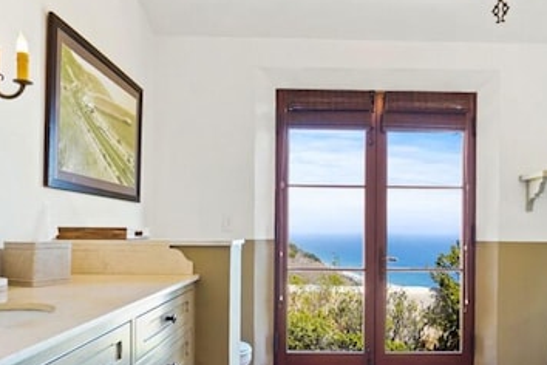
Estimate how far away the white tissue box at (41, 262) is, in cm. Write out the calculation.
Opposite edges: (1, 265), (72, 261)
Actual span ≈ 24.6 cm
Apparent span = √((72 - 1)² + (265 - 261)²) = 71 px
Focal length ≈ 480 px
Depth = focal length · actual span / apparent span = 480 · 24.6 / 71 = 166.3 cm
